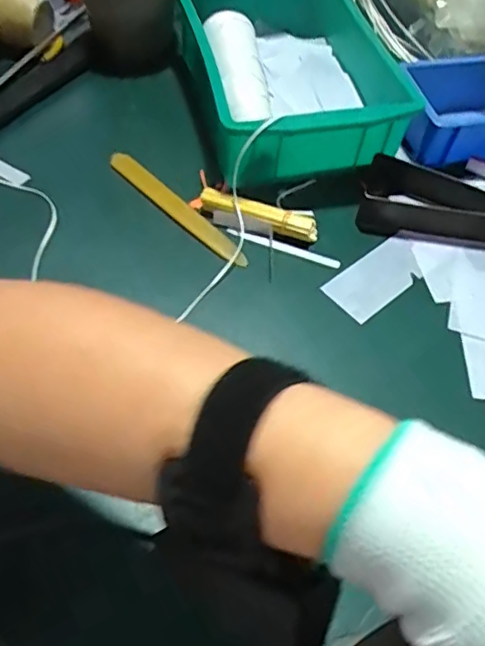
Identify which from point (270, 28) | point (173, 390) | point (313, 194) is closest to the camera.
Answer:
point (173, 390)

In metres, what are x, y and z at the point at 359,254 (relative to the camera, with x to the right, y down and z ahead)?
(0.097, -0.056, 0.481)

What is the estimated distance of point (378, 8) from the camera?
0.642 meters

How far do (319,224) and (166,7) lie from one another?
276 mm

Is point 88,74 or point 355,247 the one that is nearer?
point 355,247

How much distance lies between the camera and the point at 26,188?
486 mm

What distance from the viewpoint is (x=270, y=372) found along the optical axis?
0.195 m

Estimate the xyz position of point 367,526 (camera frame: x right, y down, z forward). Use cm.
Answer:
(3.2, 5.3, 15.1)

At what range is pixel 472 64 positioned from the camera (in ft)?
1.848

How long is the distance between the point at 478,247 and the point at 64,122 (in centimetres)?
39.4

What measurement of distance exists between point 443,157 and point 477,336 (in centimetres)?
18.5

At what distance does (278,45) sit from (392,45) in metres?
0.148

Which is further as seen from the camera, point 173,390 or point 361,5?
point 361,5

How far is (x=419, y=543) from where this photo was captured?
144mm

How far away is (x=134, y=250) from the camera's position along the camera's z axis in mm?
527

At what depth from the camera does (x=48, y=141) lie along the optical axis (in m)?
0.530

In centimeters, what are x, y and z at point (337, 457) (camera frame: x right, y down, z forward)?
(2.6, 3.7, 16.1)

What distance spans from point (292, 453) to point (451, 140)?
0.441 metres

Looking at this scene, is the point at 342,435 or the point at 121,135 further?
the point at 121,135

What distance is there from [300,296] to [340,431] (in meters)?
0.292

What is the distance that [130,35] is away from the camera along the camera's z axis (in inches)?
22.32

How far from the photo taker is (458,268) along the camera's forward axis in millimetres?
482

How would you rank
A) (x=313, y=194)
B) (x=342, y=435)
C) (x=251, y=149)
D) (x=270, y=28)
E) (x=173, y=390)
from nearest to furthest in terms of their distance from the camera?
1. (x=342, y=435)
2. (x=173, y=390)
3. (x=251, y=149)
4. (x=313, y=194)
5. (x=270, y=28)
